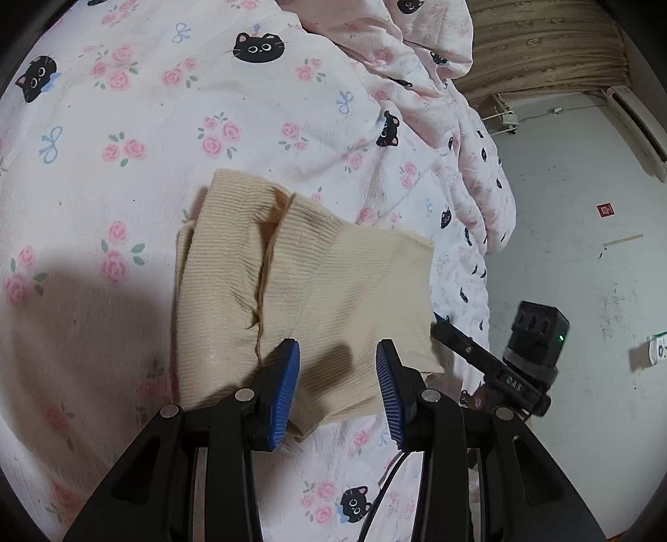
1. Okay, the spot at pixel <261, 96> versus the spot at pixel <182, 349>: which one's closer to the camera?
the spot at pixel <182, 349>
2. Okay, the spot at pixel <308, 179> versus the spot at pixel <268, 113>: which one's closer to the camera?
the spot at pixel <268, 113>
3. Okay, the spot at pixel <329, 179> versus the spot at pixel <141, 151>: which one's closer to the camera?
the spot at pixel <141, 151>
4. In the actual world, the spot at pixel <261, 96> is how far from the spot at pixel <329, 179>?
~7.5 cm
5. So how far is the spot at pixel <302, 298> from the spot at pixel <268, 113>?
~11.0 cm
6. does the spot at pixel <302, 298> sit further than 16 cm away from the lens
no
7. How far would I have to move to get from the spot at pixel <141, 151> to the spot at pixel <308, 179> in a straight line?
~10.3 cm
